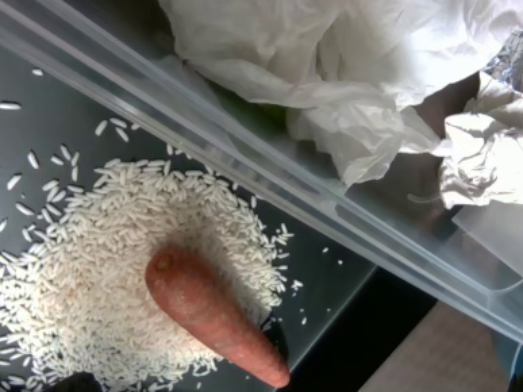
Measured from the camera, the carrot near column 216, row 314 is nineteen centimetres away.
